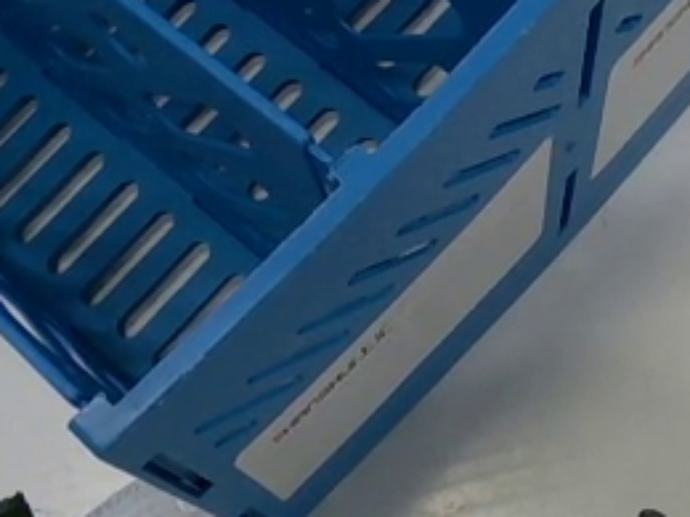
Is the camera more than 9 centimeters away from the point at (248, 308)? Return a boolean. true
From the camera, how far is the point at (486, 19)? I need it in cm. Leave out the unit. 20.9
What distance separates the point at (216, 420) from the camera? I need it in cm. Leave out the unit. 16.5
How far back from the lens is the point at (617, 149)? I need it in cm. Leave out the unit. 24.8
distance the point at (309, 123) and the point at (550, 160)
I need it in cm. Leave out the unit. 9.8
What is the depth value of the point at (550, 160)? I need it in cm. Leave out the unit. 21.2
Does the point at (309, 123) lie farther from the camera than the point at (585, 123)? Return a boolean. true
